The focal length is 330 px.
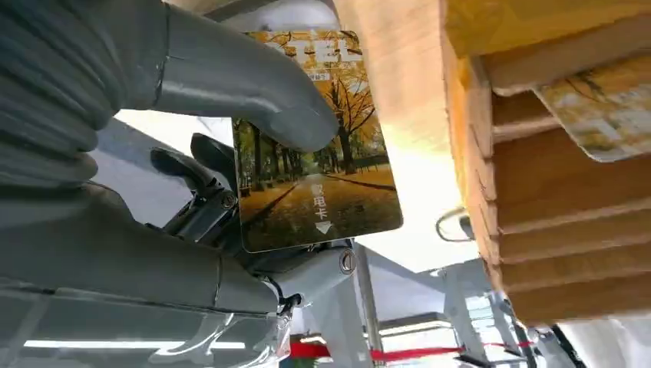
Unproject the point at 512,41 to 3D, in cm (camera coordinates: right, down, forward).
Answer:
(7.2, -5.6, 12.7)

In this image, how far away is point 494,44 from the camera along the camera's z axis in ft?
0.419

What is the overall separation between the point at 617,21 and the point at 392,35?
0.314 feet

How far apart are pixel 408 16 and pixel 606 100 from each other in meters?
0.103

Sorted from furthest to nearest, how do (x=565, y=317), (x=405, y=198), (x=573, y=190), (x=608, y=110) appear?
(x=405, y=198), (x=565, y=317), (x=573, y=190), (x=608, y=110)

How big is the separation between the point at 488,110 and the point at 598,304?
16.2 centimetres

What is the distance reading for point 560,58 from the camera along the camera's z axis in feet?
0.391

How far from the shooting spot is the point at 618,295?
0.198 meters

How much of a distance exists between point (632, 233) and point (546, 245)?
3.9 cm

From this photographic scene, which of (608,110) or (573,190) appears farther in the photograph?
(573,190)

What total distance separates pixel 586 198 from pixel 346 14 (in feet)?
0.491

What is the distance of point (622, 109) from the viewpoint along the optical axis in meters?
0.101

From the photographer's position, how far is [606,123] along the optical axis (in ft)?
0.329

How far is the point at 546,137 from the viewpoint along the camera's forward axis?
0.178m

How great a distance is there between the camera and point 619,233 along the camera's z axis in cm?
16.7

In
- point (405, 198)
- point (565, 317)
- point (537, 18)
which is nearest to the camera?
point (537, 18)

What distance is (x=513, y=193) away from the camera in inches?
6.75

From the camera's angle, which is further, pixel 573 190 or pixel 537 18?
pixel 573 190

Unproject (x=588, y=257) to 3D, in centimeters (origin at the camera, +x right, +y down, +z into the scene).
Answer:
(14.8, 4.0, 18.6)

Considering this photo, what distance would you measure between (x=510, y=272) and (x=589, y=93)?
0.395 ft

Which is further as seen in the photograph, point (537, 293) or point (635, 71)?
point (537, 293)

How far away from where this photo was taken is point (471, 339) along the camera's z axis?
290.5cm

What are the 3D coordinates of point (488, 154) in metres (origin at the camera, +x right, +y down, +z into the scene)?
(0.069, -0.013, 0.140)
